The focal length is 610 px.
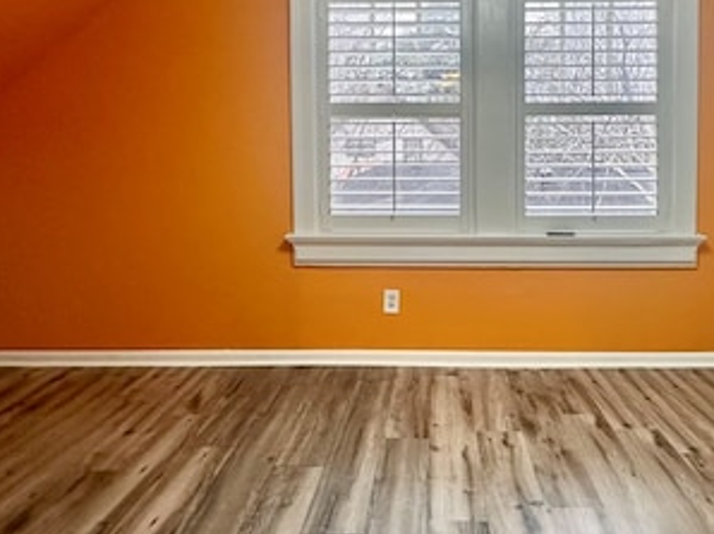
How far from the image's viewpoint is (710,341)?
3160mm

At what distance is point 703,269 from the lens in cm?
310

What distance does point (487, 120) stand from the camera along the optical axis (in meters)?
3.12

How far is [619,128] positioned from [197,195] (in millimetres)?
2312

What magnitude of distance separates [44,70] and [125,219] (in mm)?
908

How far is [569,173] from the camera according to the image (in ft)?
10.3

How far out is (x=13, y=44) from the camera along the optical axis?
3.05m

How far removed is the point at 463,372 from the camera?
328 cm

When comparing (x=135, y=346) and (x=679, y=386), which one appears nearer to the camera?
(x=679, y=386)

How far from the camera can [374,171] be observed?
3.30 m

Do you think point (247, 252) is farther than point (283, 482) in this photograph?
Yes

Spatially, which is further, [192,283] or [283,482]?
[192,283]

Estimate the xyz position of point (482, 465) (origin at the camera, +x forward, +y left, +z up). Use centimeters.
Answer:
(233, -48, -70)

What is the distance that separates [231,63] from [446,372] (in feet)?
6.61

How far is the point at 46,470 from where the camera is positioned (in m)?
2.51

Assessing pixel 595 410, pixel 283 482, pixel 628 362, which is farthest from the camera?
pixel 628 362

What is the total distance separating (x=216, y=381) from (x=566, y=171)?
2115mm

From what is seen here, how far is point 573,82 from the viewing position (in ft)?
9.98

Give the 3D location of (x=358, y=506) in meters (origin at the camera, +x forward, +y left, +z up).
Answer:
(2.14, -0.03, -0.75)

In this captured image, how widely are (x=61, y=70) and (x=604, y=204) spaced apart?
3014mm

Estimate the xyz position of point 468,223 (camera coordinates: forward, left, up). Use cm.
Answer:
(326, -62, 25)

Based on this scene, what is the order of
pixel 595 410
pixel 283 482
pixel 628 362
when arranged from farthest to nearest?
pixel 628 362 → pixel 595 410 → pixel 283 482

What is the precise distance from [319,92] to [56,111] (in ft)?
4.67
